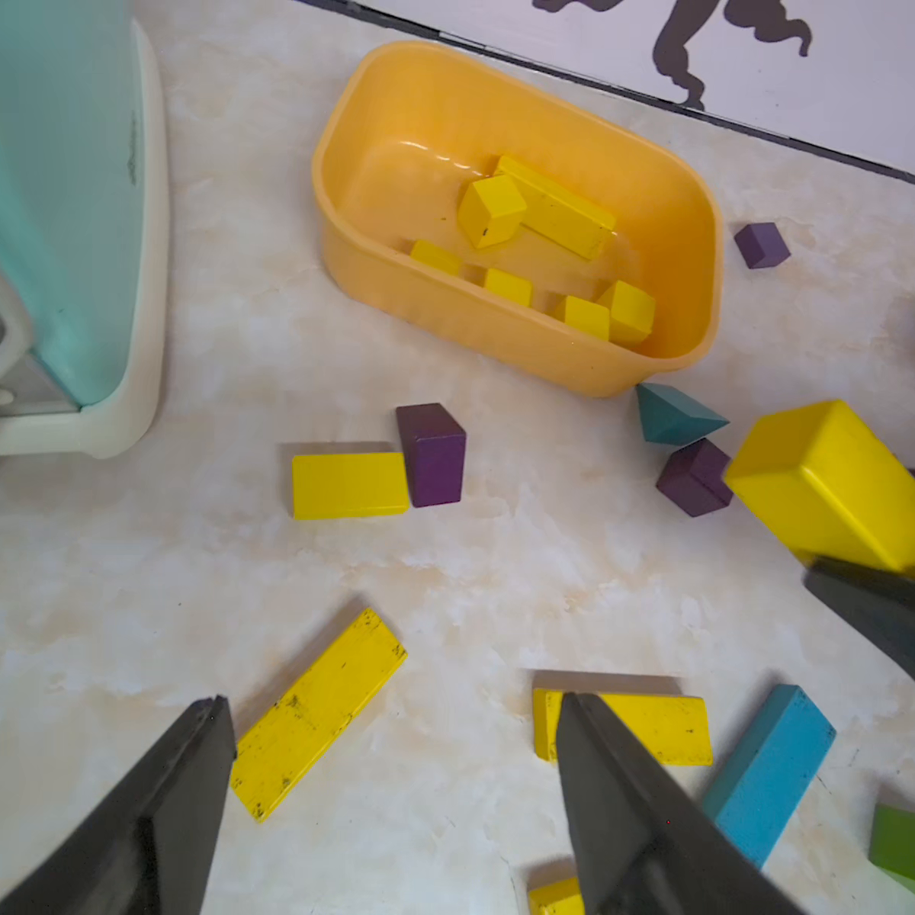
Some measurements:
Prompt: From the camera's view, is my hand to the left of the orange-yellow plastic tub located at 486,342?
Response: Yes

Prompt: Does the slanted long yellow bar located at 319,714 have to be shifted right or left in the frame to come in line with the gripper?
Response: Right

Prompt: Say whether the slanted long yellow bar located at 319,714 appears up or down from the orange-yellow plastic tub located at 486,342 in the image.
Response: Down

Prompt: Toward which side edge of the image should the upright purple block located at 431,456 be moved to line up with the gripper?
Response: Left

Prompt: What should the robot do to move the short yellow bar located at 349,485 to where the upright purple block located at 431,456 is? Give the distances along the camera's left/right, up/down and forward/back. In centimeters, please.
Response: Right: 4.4 centimetres / up: 1.4 centimetres / forward: 0.7 centimetres

